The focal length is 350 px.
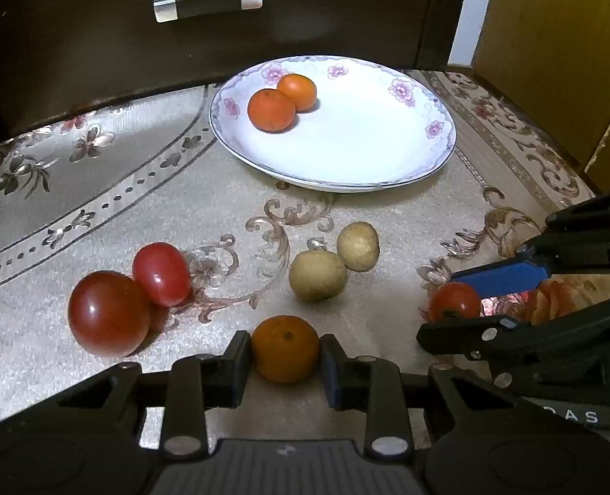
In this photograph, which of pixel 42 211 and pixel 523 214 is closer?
pixel 42 211

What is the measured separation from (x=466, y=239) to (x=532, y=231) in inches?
2.46

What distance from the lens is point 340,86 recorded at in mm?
294

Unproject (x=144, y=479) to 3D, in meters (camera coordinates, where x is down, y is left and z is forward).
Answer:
(0.039, 0.027, 0.045)

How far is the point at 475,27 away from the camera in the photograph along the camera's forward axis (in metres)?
0.72

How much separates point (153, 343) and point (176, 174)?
126 mm

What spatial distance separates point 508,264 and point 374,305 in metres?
0.07

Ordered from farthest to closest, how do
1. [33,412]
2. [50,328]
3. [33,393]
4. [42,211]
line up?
[42,211] > [50,328] > [33,393] > [33,412]

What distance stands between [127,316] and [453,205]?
21.3 centimetres

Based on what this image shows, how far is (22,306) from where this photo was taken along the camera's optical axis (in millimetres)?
159

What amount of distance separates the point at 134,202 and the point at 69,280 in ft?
0.23

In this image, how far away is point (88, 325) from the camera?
0.421 ft

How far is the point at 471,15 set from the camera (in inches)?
27.14

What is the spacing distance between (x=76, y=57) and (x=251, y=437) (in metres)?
0.32

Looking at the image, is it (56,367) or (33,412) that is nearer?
(33,412)

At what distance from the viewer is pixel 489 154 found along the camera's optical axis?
10.71 inches

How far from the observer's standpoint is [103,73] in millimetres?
252

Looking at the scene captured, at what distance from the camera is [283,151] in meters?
0.24

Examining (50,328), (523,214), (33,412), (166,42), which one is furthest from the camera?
(166,42)

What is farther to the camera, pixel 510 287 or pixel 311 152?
pixel 311 152

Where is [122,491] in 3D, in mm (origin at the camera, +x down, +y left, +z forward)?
(40, 29, 41)

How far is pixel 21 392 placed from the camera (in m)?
0.13

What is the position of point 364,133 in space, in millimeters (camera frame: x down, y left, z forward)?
(-89, -48, 265)
